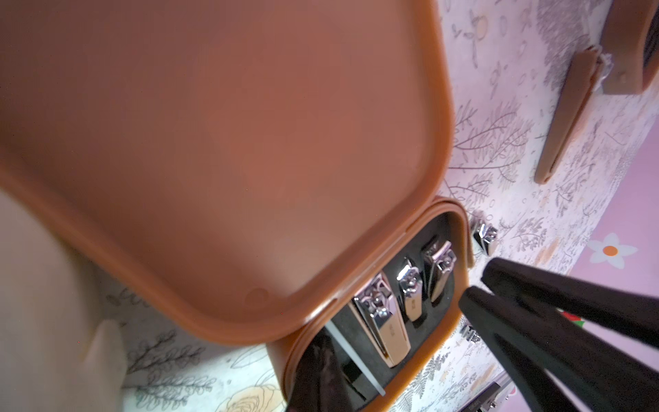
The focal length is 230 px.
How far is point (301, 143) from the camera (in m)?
0.07
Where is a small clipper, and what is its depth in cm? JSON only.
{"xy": [374, 306], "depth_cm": 9.6}
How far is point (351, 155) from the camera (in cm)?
7.9
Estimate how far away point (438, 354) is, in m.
0.21
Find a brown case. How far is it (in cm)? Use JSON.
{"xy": [227, 142], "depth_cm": 6.0}
